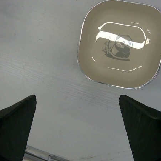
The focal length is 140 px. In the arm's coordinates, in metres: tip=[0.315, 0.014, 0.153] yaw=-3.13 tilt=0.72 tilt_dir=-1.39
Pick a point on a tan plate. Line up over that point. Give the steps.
Tan plate: pixel (123, 43)
Going straight down, the gripper lands at: (88, 77)
Error right in the picture ≈ 0.071 m
Error up in the picture ≈ 0.068 m
Picture right, in the arm's axes = (cos(yaw), sin(yaw)) = (cos(-3.13), sin(-3.13)) = (-1.000, -0.012)
Picture up, in the arm's axes = (-sin(yaw), cos(yaw)) = (0.012, -1.000)
Move = error right × picture right + error up × picture up = 0.071 × (-1.000, -0.012) + 0.068 × (0.012, -1.000) = (-0.070, -0.069) m
Target = tip + move = (0.315, 0.014) + (-0.070, -0.069) = (0.245, -0.055) m
Distance to move = √((-0.070)² + (-0.069)²) = 0.098 m
Already lined up (within 0.02 m)? 0.098 ≥ 0.02, so no
